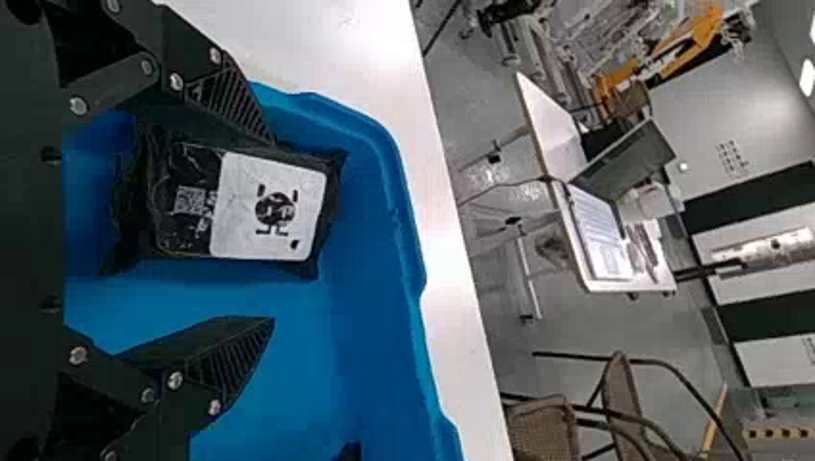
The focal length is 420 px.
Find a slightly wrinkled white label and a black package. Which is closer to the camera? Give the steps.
Slightly wrinkled white label: pixel (270, 191), depth ≈ 23.4 cm
Black package: pixel (214, 202), depth ≈ 21.2 cm
Depths: 21.2 < 23.4
Closer: black package
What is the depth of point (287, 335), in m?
0.27
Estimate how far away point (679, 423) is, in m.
3.88
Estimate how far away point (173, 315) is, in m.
0.22
